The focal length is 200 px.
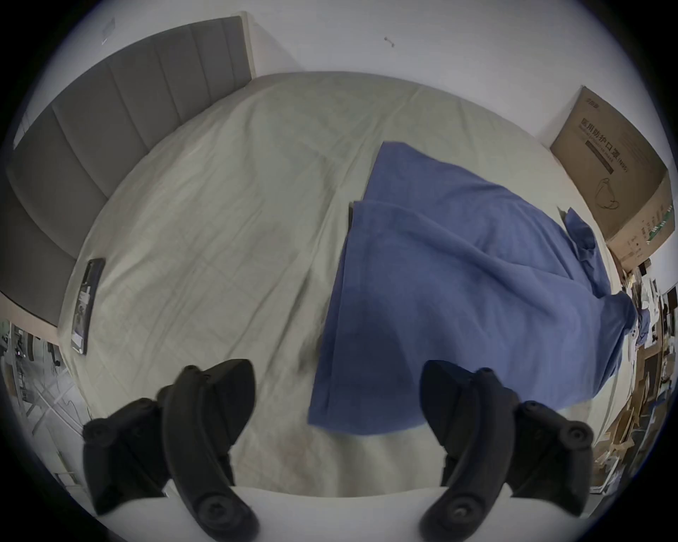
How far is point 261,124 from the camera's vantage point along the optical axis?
28.7 centimetres

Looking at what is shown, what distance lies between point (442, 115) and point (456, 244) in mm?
417

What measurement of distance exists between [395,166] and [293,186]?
0.133m

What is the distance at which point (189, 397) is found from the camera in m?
0.048

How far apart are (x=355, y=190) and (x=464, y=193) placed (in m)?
0.148

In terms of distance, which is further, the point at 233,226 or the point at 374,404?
the point at 233,226

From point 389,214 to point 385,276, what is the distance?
2.62 inches

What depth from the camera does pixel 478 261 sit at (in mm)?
168

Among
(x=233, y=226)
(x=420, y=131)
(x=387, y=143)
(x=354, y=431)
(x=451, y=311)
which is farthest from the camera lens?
(x=420, y=131)

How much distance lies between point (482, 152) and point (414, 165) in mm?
204

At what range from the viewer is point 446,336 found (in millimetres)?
144

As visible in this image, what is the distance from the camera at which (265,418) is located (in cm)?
11.6

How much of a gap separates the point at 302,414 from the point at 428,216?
0.709 ft

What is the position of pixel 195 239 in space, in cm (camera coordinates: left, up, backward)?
(15.6, 3.5, -18.0)

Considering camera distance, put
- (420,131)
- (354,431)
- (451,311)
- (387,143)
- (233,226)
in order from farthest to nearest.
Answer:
1. (420,131)
2. (387,143)
3. (233,226)
4. (451,311)
5. (354,431)

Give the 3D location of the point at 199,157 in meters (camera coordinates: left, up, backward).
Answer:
(0.236, 0.192, -0.249)

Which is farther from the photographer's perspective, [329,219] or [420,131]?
[420,131]

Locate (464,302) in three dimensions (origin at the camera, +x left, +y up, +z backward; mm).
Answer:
(-112, -28, -156)

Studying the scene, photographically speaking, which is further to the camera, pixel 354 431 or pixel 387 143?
pixel 387 143

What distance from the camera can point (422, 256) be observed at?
0.570 ft

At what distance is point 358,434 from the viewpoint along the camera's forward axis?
0.114 metres

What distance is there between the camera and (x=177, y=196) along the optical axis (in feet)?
0.692

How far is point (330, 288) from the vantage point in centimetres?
16.1
